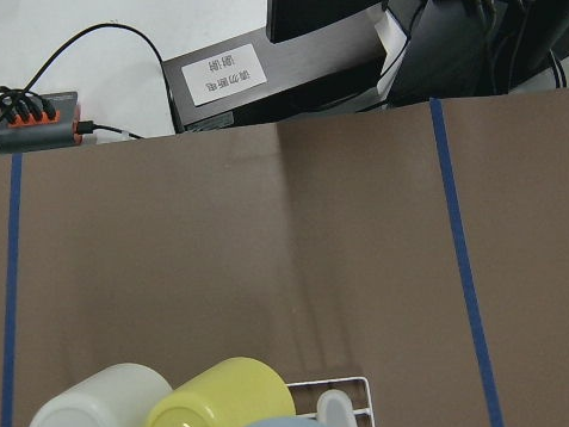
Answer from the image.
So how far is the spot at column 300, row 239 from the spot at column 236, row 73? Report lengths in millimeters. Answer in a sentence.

The direct distance between the spot at column 300, row 239 and the spot at column 236, row 73 works out to 201 millimeters.

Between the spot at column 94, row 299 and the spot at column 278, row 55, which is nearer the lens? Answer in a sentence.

In the depth comparison of the spot at column 278, row 55 and the spot at column 94, row 299, the closer one is the spot at column 94, row 299.

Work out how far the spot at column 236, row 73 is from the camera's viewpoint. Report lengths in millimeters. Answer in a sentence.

From the viewpoint of this photo, the spot at column 236, row 73 is 578 millimeters away.

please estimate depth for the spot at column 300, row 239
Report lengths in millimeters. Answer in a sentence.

The picture puts the spot at column 300, row 239 at a depth of 494 millimeters.

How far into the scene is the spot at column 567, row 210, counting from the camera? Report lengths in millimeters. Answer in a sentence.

The depth of the spot at column 567, row 210 is 502 millimeters.

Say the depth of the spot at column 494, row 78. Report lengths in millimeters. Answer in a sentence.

Looking through the camera, the spot at column 494, row 78 is about 608 millimeters away.

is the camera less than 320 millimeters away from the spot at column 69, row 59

No.

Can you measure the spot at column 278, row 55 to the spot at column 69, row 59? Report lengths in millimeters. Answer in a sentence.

Measured in 3D, the distance from the spot at column 278, row 55 to the spot at column 69, row 59 is 268 millimeters.

